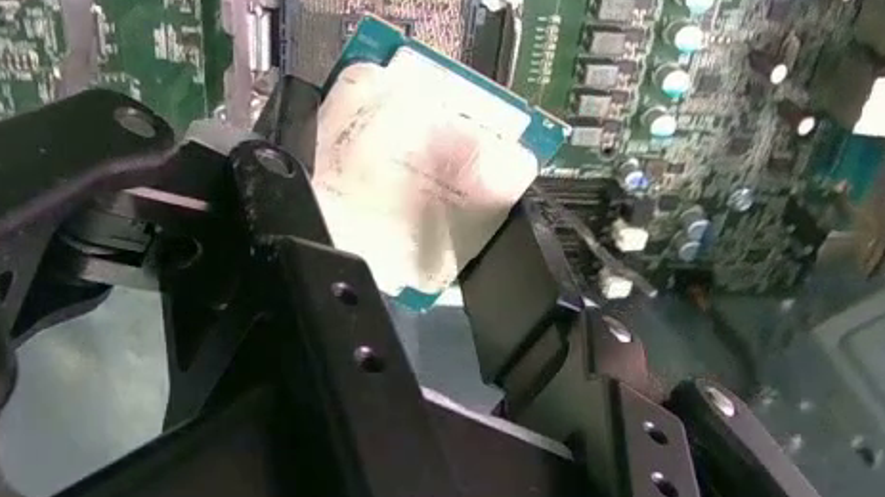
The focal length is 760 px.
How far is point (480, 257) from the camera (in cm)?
15.6
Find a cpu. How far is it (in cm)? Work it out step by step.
Position in the image: (425, 171)
Edge pixels: (317, 115), (501, 222)
Apparent size = sqrt((501 - 317)^2 + (222 - 115)^2) = 213 px
Actual size: about 4.2 cm
Distance = focal length * actual size / apparent size = 760 * 4.2 / 213 = 15.0 cm
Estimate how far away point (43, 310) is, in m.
0.098
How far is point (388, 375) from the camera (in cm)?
8.0
